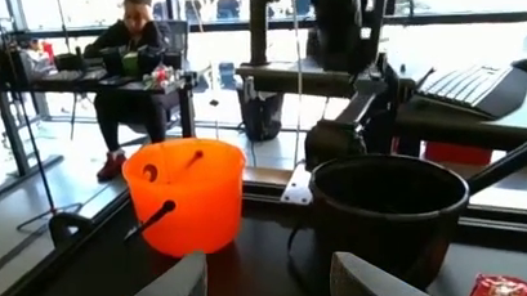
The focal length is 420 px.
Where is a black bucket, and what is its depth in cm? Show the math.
Pixel: (378, 229)
Edge pixels: (309, 186), (452, 234)
Apparent size = √((452 − 309)² + (234 − 186)²) = 151 px
True size ≈ 16.1 cm
Distance from the camera = focal length × true size / apparent size = 420 × 16.1 / 151 = 44.8 cm
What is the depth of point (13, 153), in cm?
294.7
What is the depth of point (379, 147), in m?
1.027
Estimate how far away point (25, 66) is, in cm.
220.6
